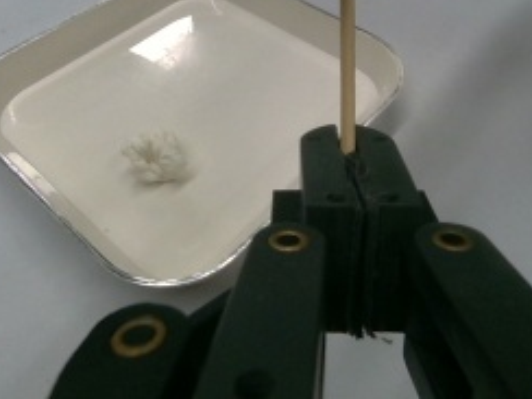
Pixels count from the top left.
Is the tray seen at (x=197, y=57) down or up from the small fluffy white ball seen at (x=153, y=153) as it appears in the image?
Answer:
up
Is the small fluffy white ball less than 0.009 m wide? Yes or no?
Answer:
no
